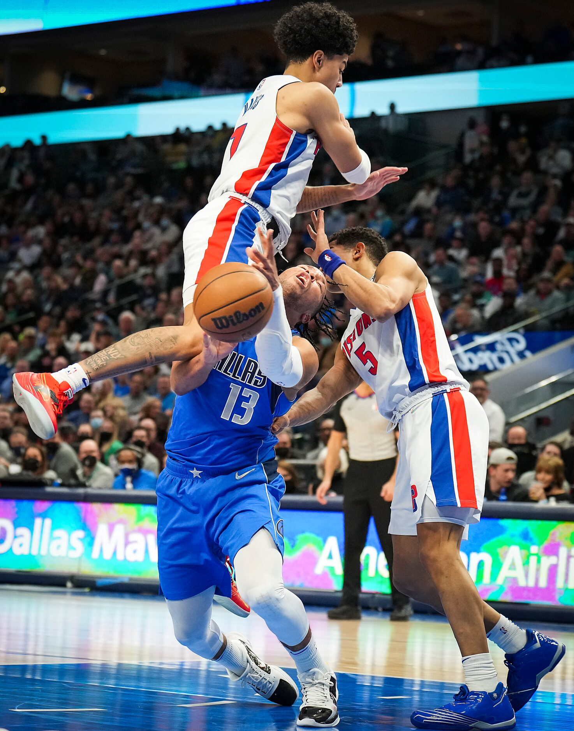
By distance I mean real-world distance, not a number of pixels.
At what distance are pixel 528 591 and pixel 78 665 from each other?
474 centimetres

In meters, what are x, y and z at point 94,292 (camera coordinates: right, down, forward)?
(-3.80, -1.45, 18.84)

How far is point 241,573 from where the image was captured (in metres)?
4.08

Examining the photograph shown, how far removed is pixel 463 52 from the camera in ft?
65.2

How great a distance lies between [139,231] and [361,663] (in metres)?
15.0

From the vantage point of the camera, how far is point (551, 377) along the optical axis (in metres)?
12.9

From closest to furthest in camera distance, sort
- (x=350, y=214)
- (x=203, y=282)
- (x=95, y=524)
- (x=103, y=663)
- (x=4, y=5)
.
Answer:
(x=203, y=282) < (x=103, y=663) < (x=95, y=524) < (x=350, y=214) < (x=4, y=5)

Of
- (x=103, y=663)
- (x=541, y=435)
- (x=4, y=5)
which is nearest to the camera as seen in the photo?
(x=103, y=663)

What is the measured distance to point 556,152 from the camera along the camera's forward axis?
17031 millimetres

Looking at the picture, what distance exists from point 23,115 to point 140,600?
58.4 feet

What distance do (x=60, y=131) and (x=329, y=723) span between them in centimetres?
2205

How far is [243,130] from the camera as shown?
4859mm

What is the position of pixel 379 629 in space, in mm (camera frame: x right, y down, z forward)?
(793, 2262, 8172)

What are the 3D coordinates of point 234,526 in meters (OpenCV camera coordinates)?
(-0.23, 0.70, 4.17)

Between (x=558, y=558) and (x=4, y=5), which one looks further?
(x=4, y=5)

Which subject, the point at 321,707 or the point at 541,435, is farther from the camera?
the point at 541,435

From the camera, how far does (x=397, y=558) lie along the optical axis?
4.73m

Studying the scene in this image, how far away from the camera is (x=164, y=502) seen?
14.7ft

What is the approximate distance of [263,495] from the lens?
4359 millimetres

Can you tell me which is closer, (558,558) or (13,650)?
(13,650)

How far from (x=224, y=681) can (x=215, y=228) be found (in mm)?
2555

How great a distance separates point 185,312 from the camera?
15.2ft

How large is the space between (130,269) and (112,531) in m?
9.37
